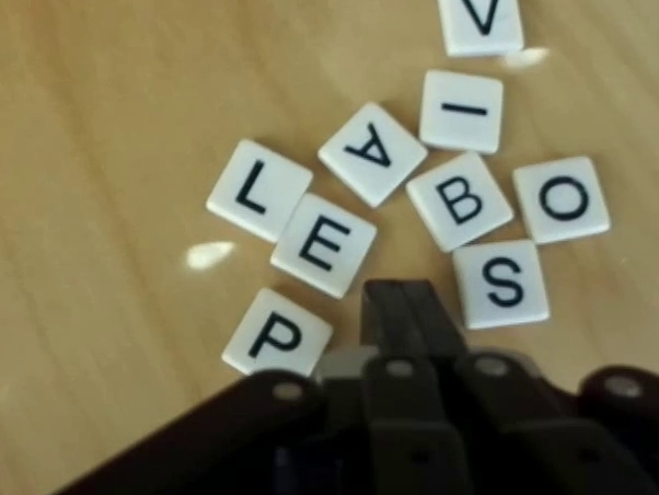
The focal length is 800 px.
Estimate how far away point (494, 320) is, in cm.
18.0
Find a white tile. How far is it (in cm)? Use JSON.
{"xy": [372, 152], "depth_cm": 18.5}
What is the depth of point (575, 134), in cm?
19.4
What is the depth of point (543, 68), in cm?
19.8
